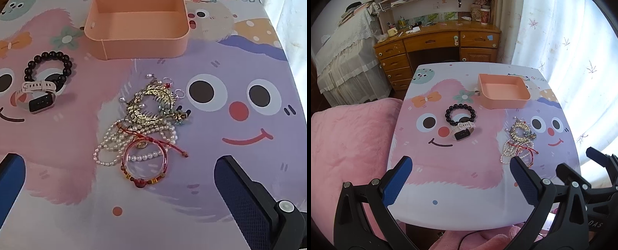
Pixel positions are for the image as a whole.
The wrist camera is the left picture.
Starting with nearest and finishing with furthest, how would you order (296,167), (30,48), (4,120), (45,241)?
(45,241)
(296,167)
(4,120)
(30,48)

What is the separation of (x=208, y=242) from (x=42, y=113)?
0.315 meters

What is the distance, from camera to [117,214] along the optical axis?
0.284 metres

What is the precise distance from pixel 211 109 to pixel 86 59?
233 mm

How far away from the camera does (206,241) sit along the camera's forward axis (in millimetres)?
270

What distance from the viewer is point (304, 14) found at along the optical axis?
0.962 ft

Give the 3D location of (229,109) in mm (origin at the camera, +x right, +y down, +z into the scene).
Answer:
(119, -22, 345)

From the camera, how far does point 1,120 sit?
1.095 ft

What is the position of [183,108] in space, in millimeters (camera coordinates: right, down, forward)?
(46, -25, 345)

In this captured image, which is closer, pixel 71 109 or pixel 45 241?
pixel 45 241

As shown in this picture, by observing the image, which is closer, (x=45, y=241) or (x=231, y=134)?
(x=45, y=241)

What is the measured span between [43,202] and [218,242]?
0.805 ft

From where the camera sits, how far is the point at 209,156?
0.315 meters

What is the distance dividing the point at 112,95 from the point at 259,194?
0.983 feet

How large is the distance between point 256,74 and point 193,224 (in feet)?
0.872

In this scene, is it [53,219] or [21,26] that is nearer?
[53,219]

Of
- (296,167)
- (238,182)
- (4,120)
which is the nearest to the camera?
(238,182)

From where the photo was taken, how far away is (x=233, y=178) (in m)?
0.100

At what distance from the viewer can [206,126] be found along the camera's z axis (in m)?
0.333

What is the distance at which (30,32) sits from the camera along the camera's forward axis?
1.366 feet

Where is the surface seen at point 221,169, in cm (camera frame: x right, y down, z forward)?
(3.5, 2.3, 11.2)

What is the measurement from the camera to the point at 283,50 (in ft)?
1.297

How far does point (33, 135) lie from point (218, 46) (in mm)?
358
